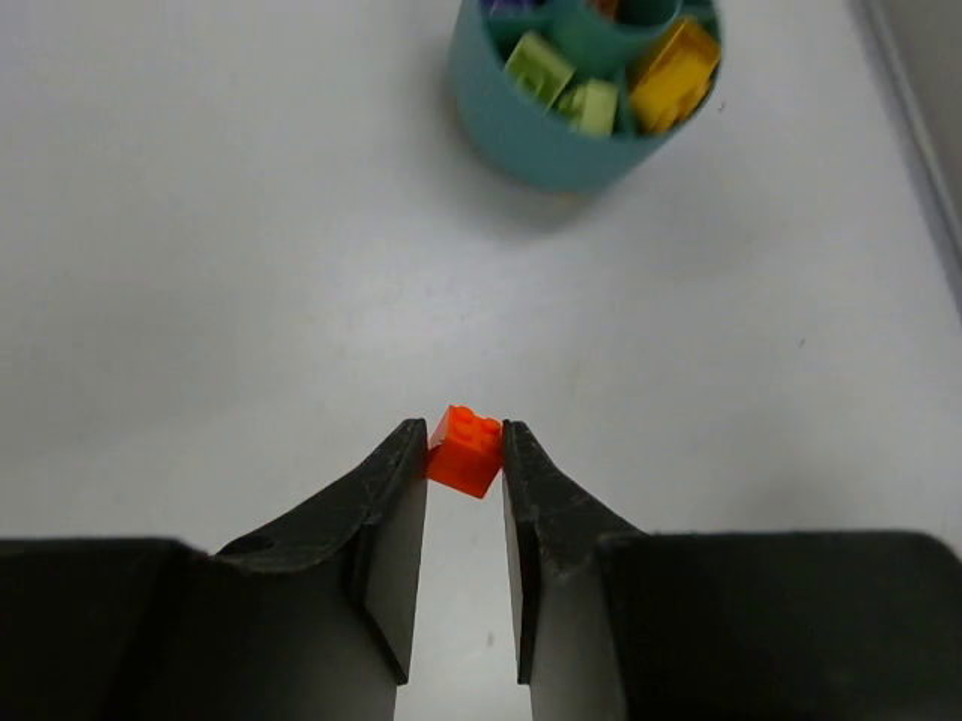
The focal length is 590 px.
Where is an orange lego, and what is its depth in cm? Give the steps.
Position in the image: (466, 446)
Opposite edges: (451, 487), (479, 418)
Span in pixels = sqrt((479 - 451)**2 + (487 - 418)**2) = 74 px
True span ~ 1.9 cm
Distance = focal length * true span / span in pixels = 590 * 1.9 / 74 = 15.1 cm
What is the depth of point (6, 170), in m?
0.314
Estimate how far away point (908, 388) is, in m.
0.459
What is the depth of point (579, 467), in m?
0.378
